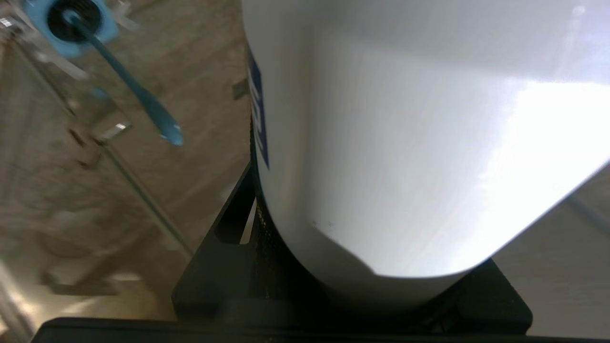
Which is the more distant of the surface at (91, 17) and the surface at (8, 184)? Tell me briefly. the surface at (8, 184)
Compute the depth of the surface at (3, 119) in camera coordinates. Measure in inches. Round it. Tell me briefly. Estimated at 17 in.
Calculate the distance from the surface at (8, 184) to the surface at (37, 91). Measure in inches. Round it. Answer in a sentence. My estimate is 6 in.
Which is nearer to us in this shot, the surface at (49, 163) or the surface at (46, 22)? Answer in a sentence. I'd say the surface at (46, 22).
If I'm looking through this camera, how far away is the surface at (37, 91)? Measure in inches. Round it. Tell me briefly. Estimated at 17 in.
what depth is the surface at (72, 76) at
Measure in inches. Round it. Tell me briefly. Roughly 16 in.
